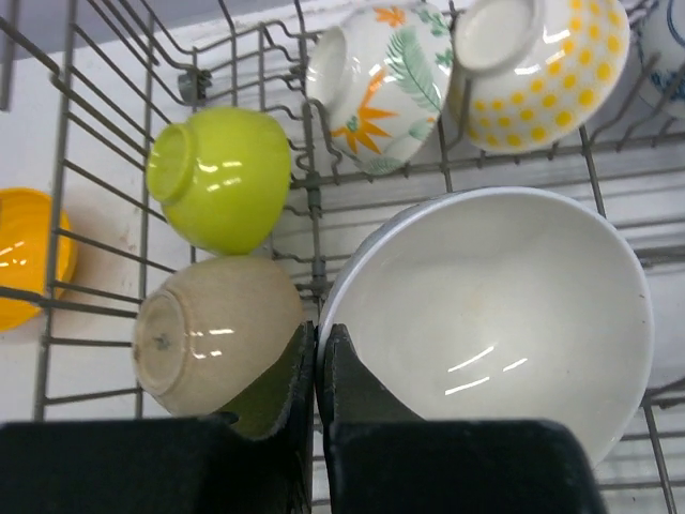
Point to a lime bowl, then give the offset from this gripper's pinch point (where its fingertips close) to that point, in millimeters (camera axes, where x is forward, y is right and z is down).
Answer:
(226, 177), offset (106, -67, -75)

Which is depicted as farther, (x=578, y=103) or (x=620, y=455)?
(x=620, y=455)

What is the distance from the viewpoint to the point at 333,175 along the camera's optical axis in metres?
0.32

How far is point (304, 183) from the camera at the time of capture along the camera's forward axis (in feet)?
1.09

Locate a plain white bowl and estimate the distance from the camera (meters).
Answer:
(492, 301), 0.182 meters

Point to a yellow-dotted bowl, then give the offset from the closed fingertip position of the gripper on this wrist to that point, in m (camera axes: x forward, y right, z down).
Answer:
(541, 55), offset (0.084, 0.116, -0.140)

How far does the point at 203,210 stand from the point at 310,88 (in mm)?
109

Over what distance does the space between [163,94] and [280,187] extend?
242 mm

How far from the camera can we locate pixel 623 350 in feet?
0.49

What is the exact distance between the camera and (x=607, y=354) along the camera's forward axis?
0.509 ft

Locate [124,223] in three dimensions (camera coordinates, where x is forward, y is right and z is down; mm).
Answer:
(390, -212, -35)

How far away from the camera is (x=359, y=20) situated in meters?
0.25

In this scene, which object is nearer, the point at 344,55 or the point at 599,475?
the point at 344,55

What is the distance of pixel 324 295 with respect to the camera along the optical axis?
32.0 centimetres

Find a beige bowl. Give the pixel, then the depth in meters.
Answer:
[209,333], 0.222 meters

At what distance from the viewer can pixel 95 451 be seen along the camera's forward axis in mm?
32

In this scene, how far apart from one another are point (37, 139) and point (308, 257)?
12.84 inches

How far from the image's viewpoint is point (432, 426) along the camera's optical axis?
1.30 inches

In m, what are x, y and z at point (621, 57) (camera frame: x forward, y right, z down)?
(0.239, 0.158, -0.118)

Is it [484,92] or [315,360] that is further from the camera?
[484,92]

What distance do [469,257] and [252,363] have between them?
129mm

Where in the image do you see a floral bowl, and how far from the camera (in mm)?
(375, 87), 247 mm
